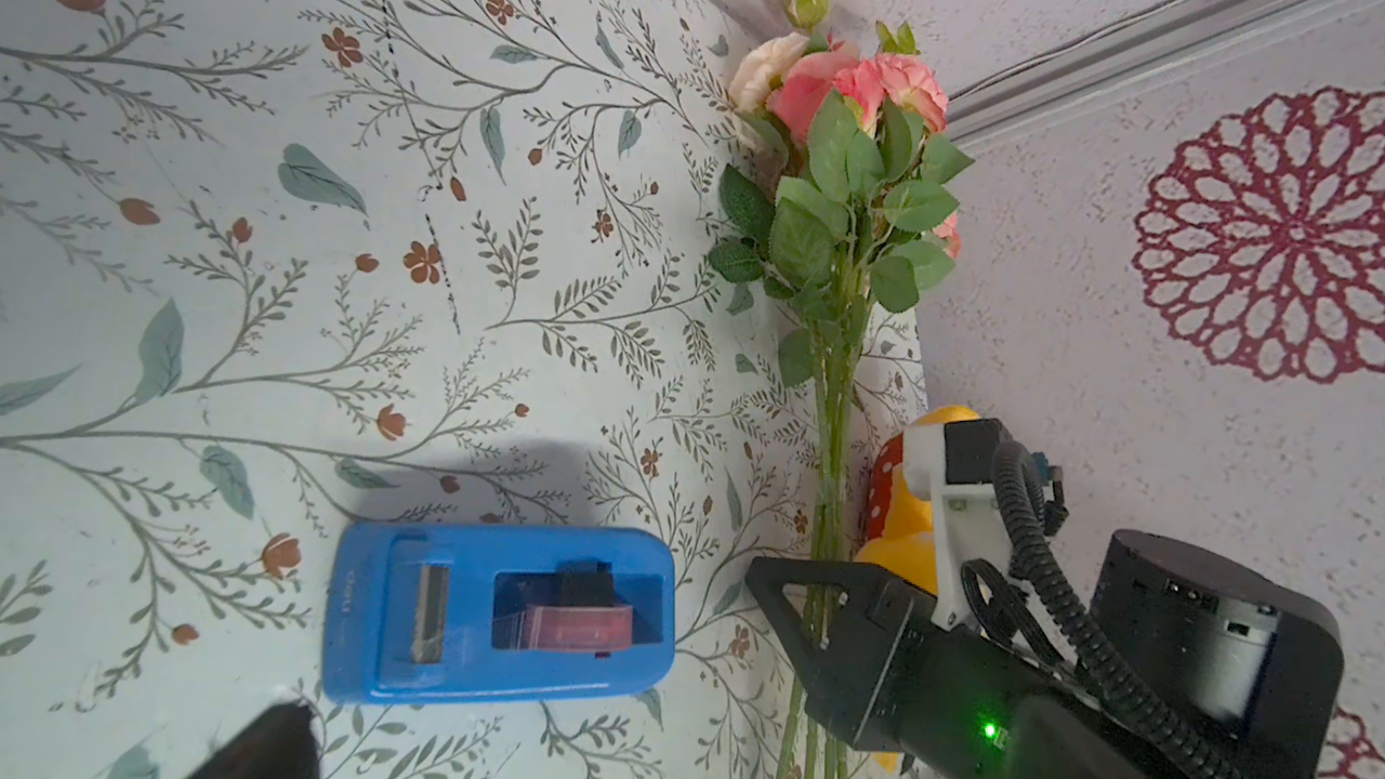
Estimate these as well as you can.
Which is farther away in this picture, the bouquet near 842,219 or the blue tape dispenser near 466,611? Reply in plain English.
Farther: the bouquet
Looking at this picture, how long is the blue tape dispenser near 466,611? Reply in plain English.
Approximately 0.115 m.
